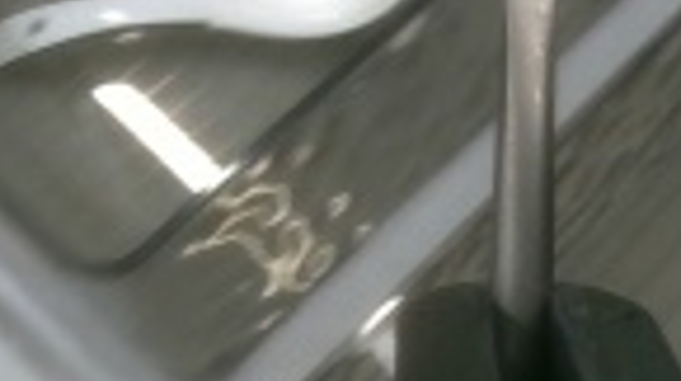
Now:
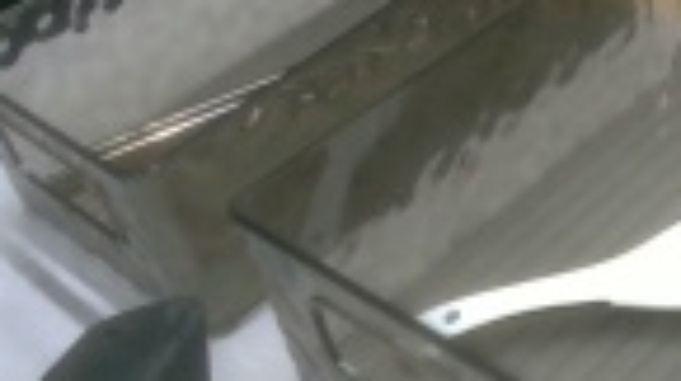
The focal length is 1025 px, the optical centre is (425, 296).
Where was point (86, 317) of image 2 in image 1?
out of view
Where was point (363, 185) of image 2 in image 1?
out of view
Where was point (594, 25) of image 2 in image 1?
out of view
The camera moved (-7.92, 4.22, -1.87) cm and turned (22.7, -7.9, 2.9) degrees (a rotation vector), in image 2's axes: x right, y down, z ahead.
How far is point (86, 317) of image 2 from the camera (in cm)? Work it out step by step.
Same point in image 1: out of view, so can't triangulate
Depth by eye ≈ 38.7 cm
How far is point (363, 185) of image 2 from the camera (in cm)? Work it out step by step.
Same point in image 1: out of view, so can't triangulate
Depth by eye ≈ 32.8 cm
